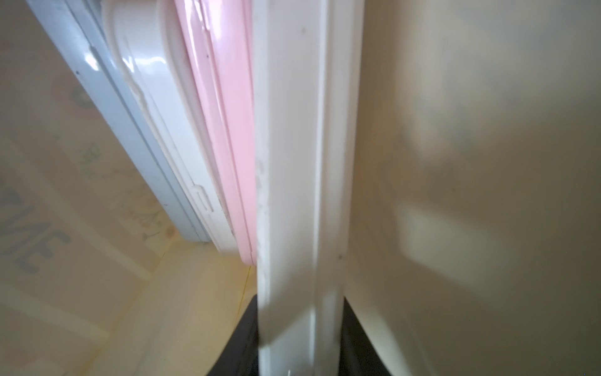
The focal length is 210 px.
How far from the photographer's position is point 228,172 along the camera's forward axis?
121mm

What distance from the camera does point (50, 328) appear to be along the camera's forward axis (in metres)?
0.156

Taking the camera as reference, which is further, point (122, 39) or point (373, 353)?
point (122, 39)

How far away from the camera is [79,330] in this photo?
0.170 metres

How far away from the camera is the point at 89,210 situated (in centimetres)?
17.9

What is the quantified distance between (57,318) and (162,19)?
216 mm

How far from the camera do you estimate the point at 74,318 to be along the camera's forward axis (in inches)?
6.60

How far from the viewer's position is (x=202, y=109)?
3.93 inches

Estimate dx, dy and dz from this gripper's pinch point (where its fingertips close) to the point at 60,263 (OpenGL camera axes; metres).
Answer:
(-0.185, -0.005, -0.067)

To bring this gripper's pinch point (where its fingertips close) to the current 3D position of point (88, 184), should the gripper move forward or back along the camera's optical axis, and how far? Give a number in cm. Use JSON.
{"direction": "forward", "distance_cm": 8.4}

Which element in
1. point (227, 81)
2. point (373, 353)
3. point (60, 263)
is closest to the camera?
point (373, 353)

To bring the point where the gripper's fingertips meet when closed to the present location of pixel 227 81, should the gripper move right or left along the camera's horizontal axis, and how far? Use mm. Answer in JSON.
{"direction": "left", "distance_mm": 30}

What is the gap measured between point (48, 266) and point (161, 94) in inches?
6.59

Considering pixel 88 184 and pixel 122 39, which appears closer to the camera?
pixel 122 39

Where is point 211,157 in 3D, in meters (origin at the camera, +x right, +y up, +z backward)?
(-0.049, 0.015, -0.119)

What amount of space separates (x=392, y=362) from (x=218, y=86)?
0.547 feet

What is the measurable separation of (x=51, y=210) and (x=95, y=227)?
0.031 m

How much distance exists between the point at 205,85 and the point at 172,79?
0.047ft

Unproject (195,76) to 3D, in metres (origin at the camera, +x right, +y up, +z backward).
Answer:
(-0.045, 0.044, -0.092)

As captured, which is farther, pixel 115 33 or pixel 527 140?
pixel 115 33

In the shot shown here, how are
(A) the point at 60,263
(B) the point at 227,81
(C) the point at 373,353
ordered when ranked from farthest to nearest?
(A) the point at 60,263 → (B) the point at 227,81 → (C) the point at 373,353

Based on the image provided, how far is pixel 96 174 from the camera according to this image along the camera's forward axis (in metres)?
0.184

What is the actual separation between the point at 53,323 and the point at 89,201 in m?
0.087

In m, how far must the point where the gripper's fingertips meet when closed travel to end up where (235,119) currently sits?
0.085

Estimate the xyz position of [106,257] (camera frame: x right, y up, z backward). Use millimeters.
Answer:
(-173, -60, -189)

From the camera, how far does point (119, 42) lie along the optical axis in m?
0.090

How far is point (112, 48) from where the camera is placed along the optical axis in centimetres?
9.1
